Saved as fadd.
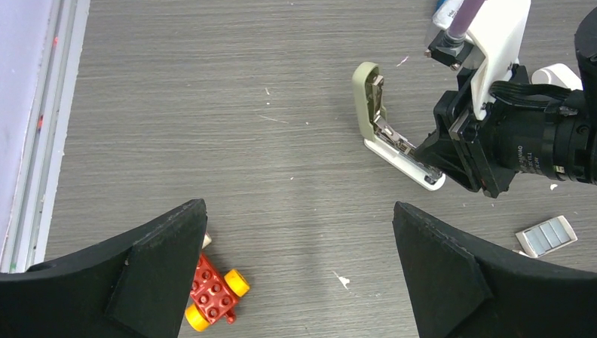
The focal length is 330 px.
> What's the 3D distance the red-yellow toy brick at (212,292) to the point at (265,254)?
about 2.7 inches
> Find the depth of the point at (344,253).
about 14.1 inches
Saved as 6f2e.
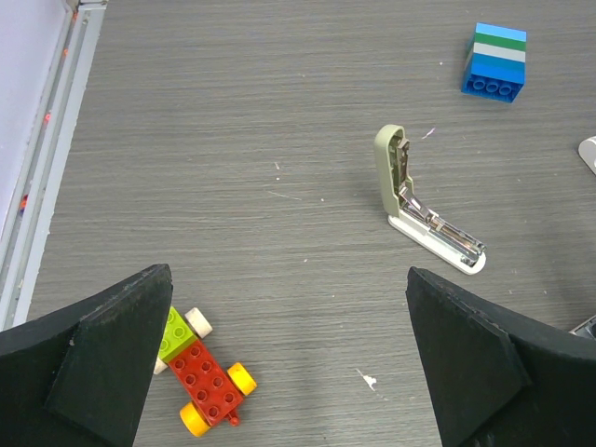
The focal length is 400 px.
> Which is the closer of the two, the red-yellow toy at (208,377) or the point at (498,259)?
the red-yellow toy at (208,377)
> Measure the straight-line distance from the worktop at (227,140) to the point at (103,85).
about 7.4 inches
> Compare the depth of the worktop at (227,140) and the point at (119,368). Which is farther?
the worktop at (227,140)
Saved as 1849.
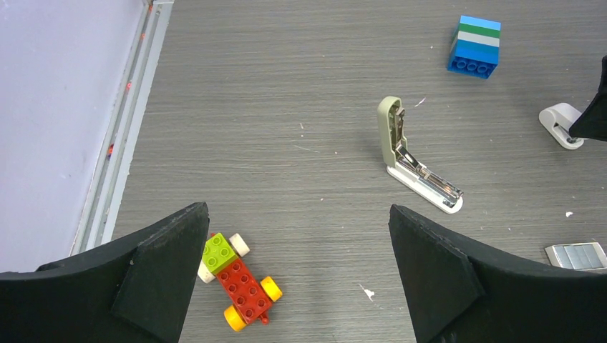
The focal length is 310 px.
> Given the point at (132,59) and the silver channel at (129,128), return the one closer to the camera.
the silver channel at (129,128)
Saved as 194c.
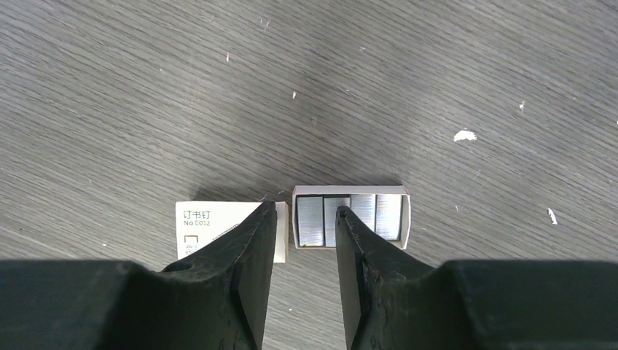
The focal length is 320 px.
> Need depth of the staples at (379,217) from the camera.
about 6.2 inches
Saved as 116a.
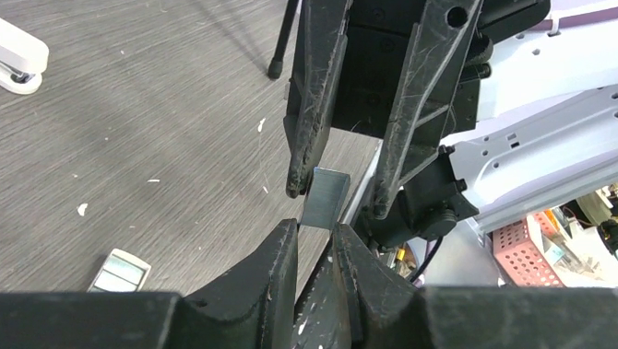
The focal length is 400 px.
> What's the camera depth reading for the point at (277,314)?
about 3.3 inches
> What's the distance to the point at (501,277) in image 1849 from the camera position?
about 2.6 inches
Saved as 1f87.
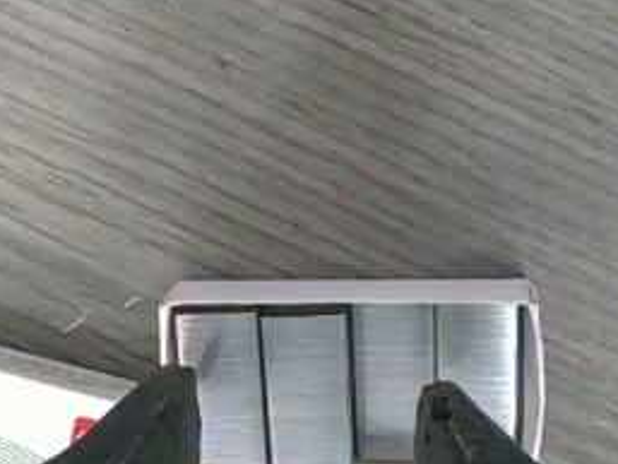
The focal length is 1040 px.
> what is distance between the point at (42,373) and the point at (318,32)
about 2.7 inches
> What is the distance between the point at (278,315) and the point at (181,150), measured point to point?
about 1.2 inches
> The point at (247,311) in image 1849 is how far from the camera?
about 12.7 inches
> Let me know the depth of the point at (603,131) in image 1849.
about 14.4 inches
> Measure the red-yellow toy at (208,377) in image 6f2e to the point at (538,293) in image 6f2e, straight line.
about 12.7 inches
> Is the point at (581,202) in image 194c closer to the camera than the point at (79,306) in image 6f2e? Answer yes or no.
no
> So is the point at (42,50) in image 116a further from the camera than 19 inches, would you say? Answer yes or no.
no
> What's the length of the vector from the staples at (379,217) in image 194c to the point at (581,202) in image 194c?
about 4.0 inches
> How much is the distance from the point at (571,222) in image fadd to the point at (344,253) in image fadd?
about 10.7 inches
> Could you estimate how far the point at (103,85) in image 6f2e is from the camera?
about 20.1 inches
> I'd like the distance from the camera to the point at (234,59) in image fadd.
about 16.8 inches
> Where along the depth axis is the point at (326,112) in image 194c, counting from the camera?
about 5.9 inches
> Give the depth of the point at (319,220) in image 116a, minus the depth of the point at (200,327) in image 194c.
3.3 inches
